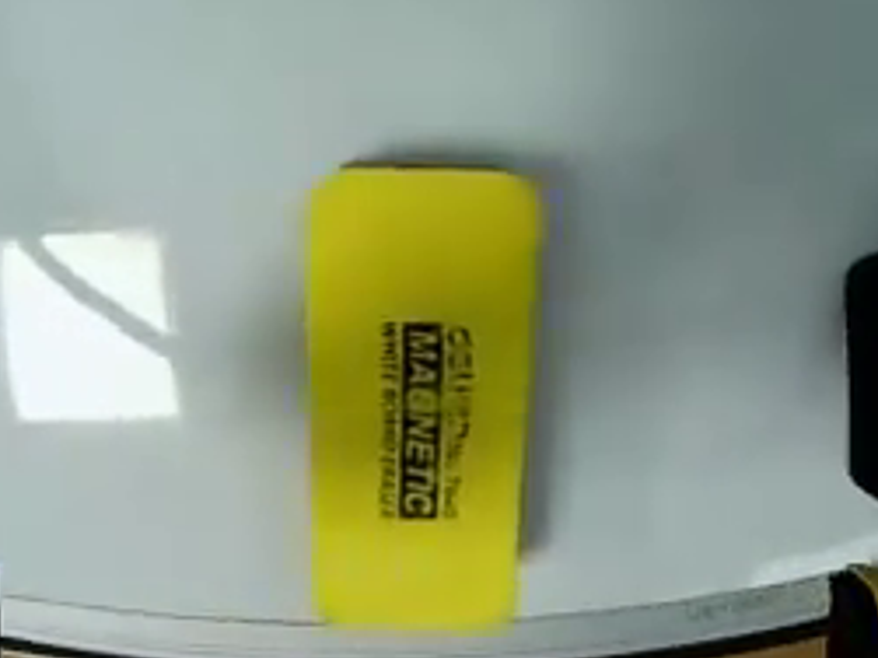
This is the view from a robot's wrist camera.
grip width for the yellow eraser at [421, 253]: 4.7 centimetres
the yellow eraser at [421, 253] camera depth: 15.1 centimetres
